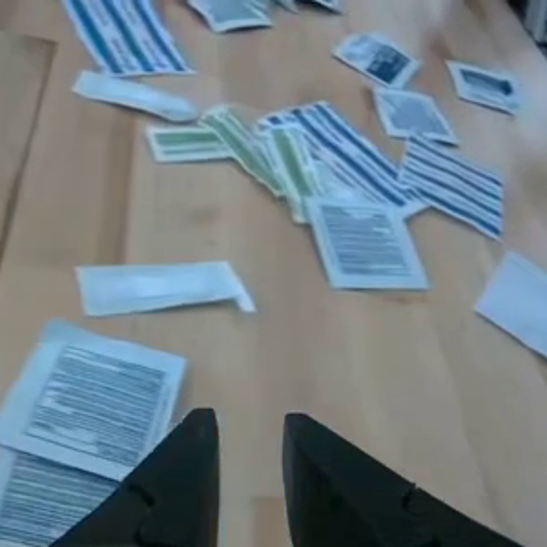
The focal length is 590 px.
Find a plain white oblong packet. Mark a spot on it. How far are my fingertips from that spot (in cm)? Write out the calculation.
Where the fingertips would meet: at (256, 436), depth ≈ 11.0 cm
Plain white oblong packet: at (106, 90), depth ≈ 28.6 cm
Ahead = object depth - fingertip depth = 28.6 - 11.0 = 17.6 cm
Right of the fingertips ≈ -5.6 cm
Down from the fingertips ≈ -13.7 cm
Distance = √(ahead² + right² + down²) = √(17.6² + (-5.6)² + (-13.7)²) = 23.0 cm
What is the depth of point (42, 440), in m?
0.173
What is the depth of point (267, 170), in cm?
28.0
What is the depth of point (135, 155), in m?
0.263
